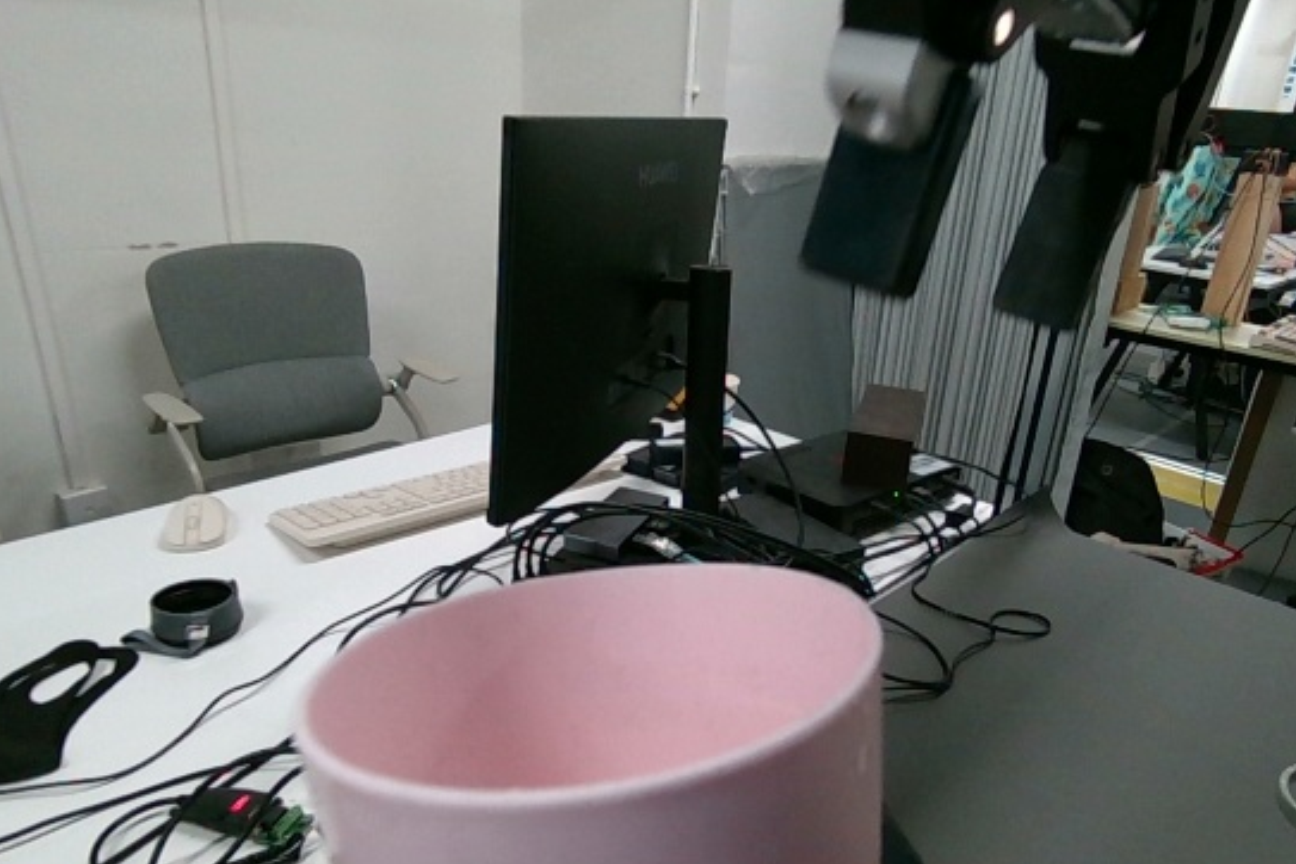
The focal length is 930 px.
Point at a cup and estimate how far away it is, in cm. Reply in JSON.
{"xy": [605, 800], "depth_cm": 8.7}
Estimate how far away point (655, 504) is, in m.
1.053
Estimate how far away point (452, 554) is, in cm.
102.7
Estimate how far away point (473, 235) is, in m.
2.527
